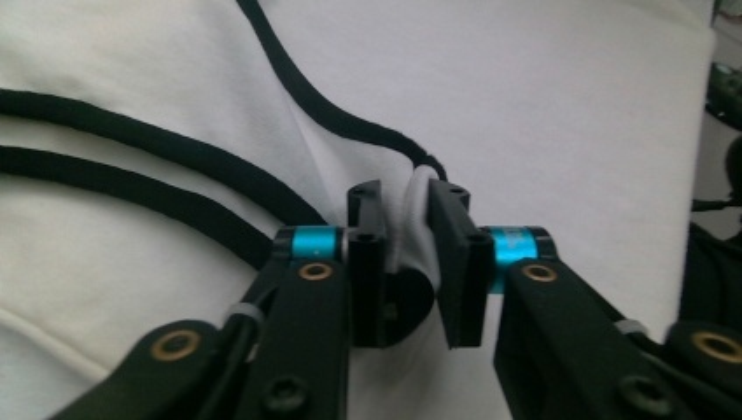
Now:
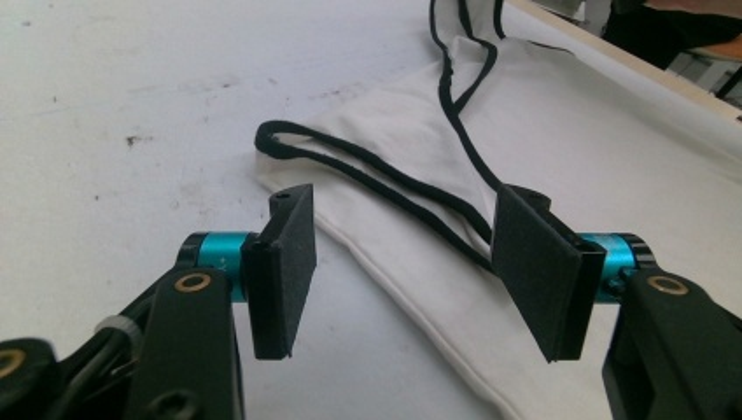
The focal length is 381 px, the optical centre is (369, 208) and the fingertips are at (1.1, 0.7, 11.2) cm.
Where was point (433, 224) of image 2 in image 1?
[210, 232]
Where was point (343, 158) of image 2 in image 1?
[4, 133]
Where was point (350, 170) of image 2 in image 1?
[25, 160]
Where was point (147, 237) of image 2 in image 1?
out of view
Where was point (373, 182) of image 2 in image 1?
[81, 171]
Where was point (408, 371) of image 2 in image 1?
out of view
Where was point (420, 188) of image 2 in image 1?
[187, 156]
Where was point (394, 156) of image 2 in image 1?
[127, 93]
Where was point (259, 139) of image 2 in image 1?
out of view
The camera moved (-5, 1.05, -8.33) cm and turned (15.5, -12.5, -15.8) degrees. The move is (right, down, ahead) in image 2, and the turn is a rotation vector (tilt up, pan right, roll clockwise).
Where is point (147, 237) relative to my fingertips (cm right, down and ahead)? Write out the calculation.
Match in image 1: out of view, so can't triangulate
Estimated depth ~ 16.6 cm
Right of the camera = (x - centre x) * depth / focal length = (147 - 369) * 16.6 / 381 = -9.7 cm
Down from the camera = (y - centre y) * depth / focal length = (237 - 208) * 16.6 / 381 = 1.3 cm
From the fingertips = (right, down, depth) - fingertips = (-9.7, 1.3, 16.6) - (1.1, 0.7, 11.2) = (-10.8, 0.6, 5.4) cm
Is that point where the fingertips would close? no
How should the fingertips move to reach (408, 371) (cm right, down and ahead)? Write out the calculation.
Match in image 1: out of view, so can't triangulate
Estimated depth ~ 14.7 cm
Right of the camera = (x - centre x) * depth / focal length = (408 - 369) * 14.7 / 381 = 1.5 cm
Down from the camera = (y - centre y) * depth / focal length = (371 - 208) * 14.7 / 381 = 6.3 cm
From the fingertips = (right, down, depth) - fingertips = (1.5, 6.3, 14.7) - (1.1, 0.7, 11.2) = (0.4, 5.6, 3.5) cm
Is that point where the fingertips would close? no
